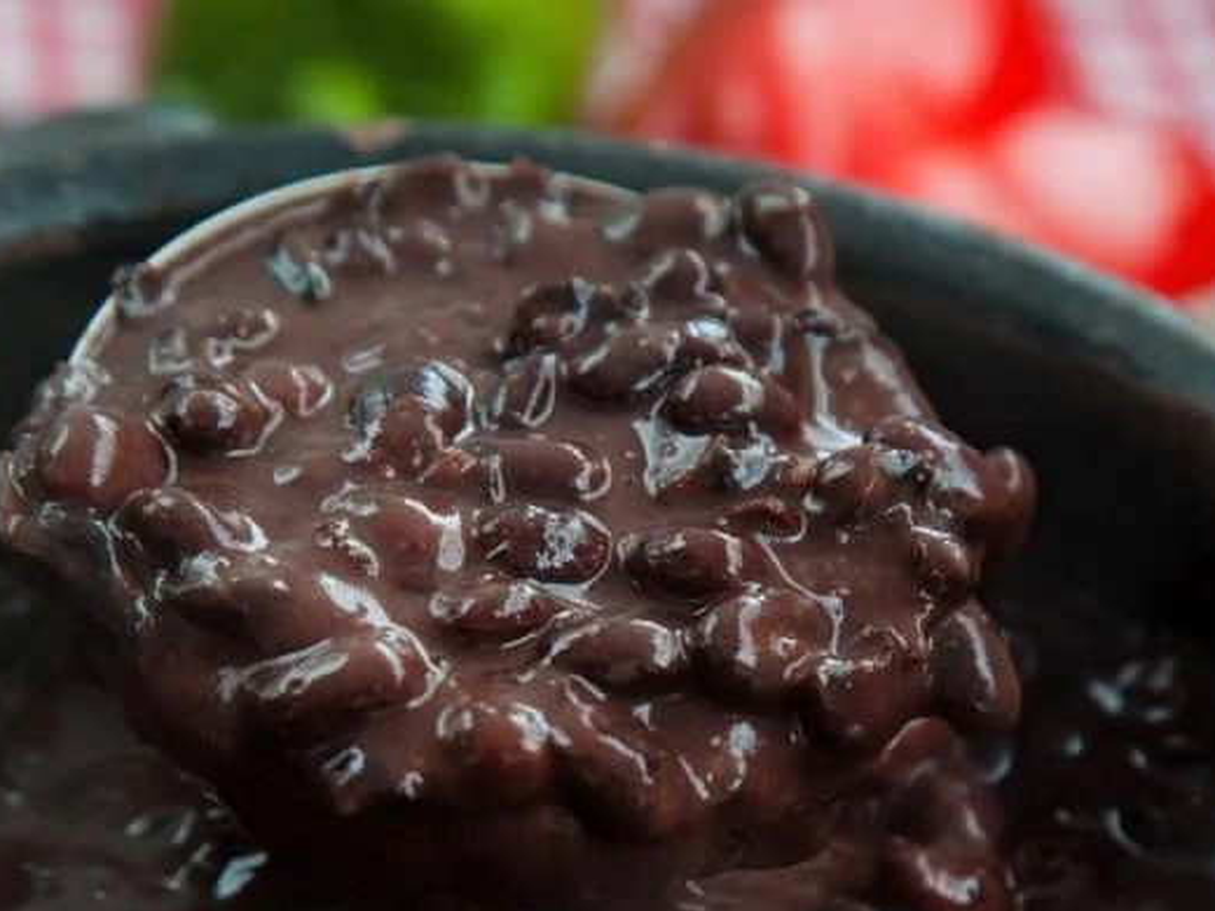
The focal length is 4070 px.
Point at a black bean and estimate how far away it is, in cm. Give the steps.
Position in the image: (335, 682)
Opposite edges: (249, 708), (427, 656)
Apparent size = √((427 - 249)² + (708 - 656)²) = 185 px
Physical size ≈ 1.4 cm
Distance from the camera = focal length × physical size / apparent size = 4070 × 1.4 / 185 = 30.8 cm
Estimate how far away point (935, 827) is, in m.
0.360
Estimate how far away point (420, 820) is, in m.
0.316
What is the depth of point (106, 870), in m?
0.357
